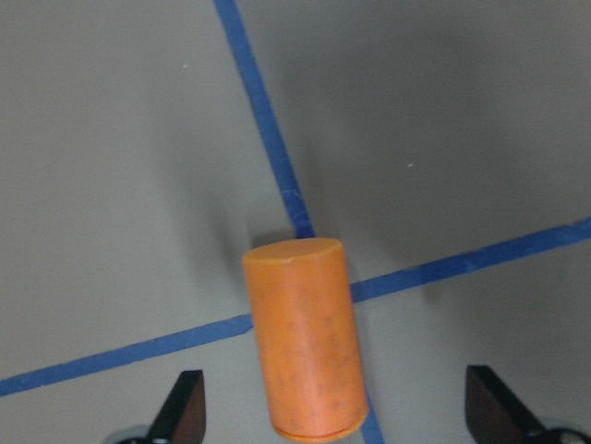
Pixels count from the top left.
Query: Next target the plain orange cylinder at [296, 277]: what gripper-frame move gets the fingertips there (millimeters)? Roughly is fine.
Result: left by 13 millimeters, up by 33 millimeters, forward by 19 millimeters
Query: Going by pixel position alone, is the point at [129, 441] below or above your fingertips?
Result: below
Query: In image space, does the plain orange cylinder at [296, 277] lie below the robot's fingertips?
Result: no
